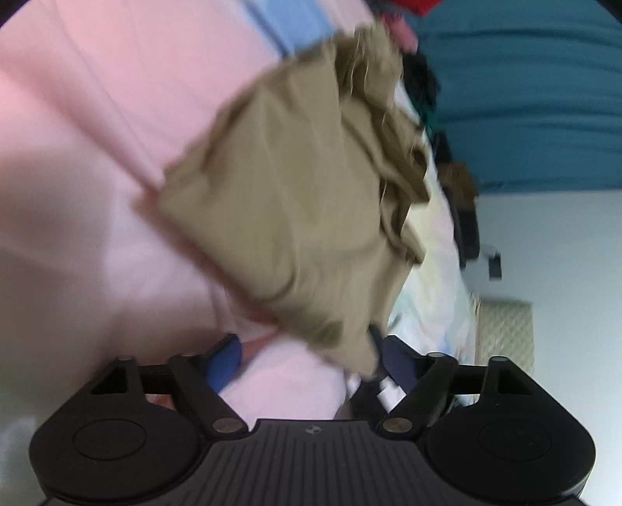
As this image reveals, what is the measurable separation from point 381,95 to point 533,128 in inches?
71.47

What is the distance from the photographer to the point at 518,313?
54.73 inches

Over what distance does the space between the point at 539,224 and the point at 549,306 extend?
600 mm

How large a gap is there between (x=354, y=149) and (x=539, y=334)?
5.984 ft

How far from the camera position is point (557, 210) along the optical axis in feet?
4.877

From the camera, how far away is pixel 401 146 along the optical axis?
249 millimetres

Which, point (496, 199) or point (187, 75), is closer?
point (187, 75)

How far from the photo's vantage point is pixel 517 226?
1.644 metres

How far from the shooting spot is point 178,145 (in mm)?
128

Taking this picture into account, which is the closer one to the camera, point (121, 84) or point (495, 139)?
point (121, 84)

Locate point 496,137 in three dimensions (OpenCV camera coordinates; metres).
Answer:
(1.173, -0.845, 1.421)

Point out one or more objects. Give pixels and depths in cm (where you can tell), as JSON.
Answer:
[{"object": "pink sheet", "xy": [97, 164], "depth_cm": 9.0}, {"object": "tan garment", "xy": [296, 202]}]

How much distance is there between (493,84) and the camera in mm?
1129

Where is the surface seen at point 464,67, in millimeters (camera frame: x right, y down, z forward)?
(822, -1096, 1108)

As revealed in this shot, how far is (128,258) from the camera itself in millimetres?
111

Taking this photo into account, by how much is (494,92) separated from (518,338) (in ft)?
4.703

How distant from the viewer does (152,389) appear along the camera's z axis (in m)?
0.080

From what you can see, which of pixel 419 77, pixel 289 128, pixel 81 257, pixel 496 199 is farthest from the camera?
pixel 496 199
